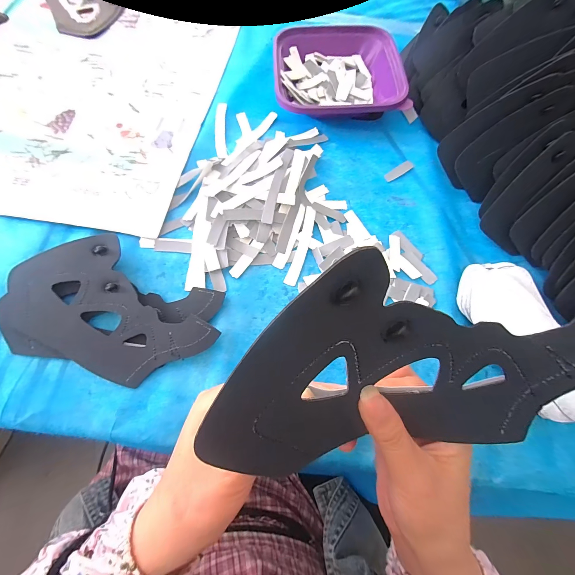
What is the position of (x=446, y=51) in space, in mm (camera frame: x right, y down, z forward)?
(217, -322, 359)

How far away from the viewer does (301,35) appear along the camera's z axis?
410 mm

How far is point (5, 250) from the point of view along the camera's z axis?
0.984ft

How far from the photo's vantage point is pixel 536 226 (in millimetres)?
293

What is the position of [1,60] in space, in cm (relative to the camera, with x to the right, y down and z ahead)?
(-44.9, -35.6, 41.2)

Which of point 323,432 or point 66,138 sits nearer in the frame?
point 323,432

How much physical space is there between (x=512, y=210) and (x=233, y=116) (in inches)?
15.00

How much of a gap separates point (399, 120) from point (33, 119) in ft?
1.724

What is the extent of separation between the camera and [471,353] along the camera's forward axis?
0.148 metres

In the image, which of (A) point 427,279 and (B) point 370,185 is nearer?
(A) point 427,279

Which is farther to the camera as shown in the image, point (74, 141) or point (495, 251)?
point (74, 141)

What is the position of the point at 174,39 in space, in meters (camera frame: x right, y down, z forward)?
(-0.190, -0.419, 0.444)

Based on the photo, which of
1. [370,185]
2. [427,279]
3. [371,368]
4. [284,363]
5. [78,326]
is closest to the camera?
[284,363]

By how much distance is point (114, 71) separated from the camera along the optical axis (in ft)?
1.364

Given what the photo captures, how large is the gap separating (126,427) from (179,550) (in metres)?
0.145

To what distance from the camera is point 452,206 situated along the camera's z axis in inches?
13.51

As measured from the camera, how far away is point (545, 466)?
24.4cm

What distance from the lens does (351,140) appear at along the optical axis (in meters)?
0.383

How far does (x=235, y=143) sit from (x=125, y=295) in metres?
0.252

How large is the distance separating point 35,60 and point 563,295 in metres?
0.798

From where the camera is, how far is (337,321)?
127 millimetres

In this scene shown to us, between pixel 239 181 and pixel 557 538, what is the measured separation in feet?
8.506

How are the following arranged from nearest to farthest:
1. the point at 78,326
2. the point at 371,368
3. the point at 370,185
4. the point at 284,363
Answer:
the point at 284,363 → the point at 371,368 → the point at 78,326 → the point at 370,185
